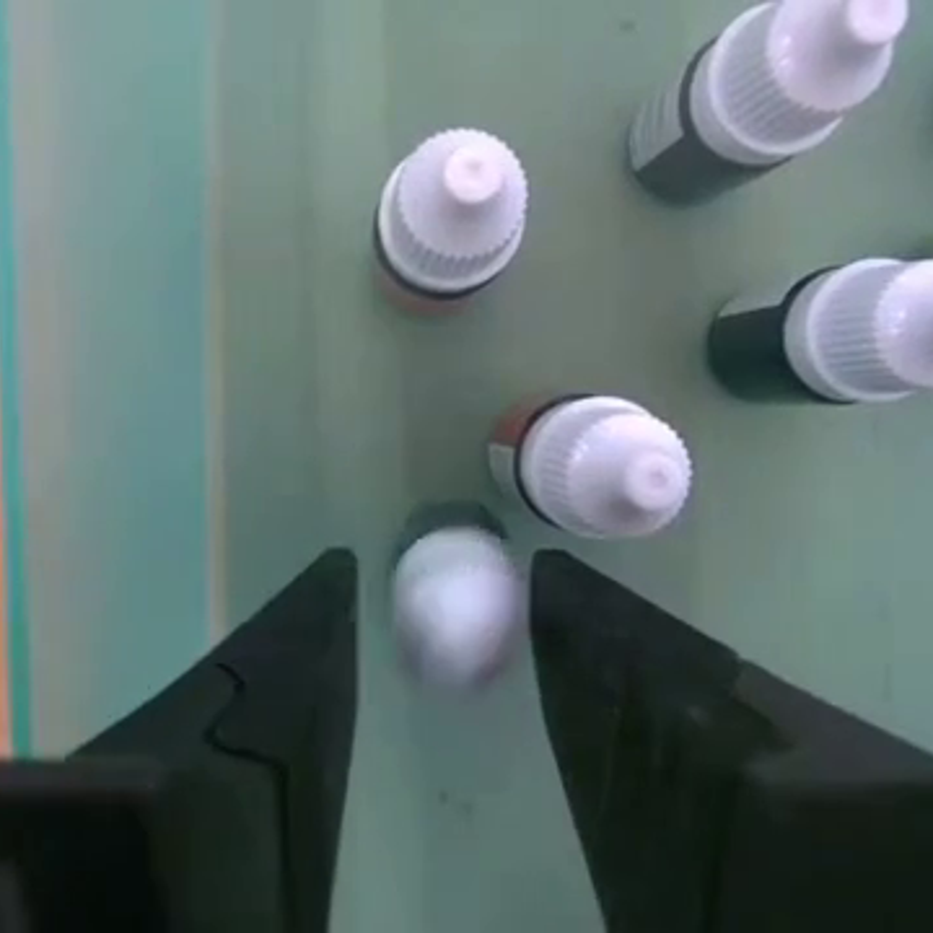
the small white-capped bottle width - 15 mm.
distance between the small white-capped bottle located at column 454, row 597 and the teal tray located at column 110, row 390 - 66 mm.
